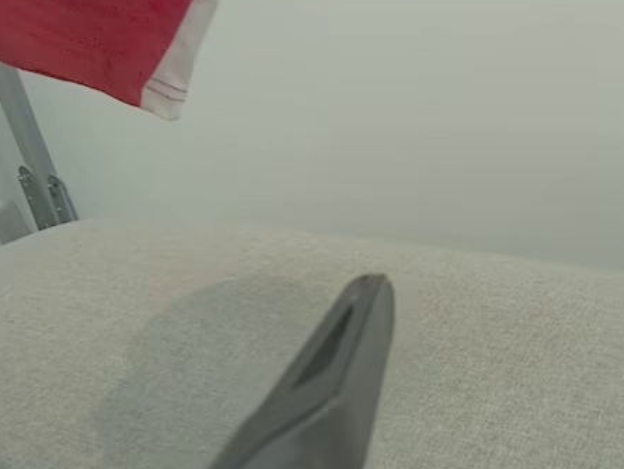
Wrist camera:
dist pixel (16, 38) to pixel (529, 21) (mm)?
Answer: Approximately 499 millimetres.
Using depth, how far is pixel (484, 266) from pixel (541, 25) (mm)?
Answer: Straight line: 314 millimetres.
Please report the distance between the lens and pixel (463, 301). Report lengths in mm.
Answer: Approximately 431 millimetres.
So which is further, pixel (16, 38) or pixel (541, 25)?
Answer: Looks like pixel (541, 25).
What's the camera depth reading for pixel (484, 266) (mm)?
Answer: About 481 millimetres.
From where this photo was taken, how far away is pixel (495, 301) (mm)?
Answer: Pixel (495, 301) sits about 425 millimetres away.
